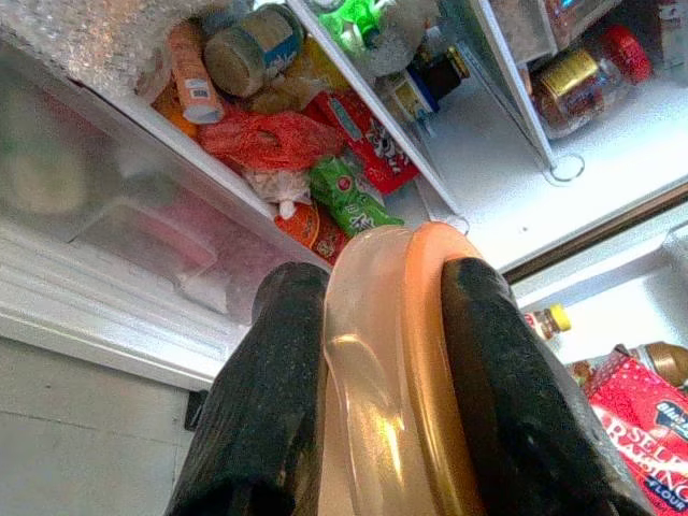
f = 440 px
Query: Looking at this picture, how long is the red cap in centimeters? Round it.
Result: 8 centimetres
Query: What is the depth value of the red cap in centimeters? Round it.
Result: 54 centimetres
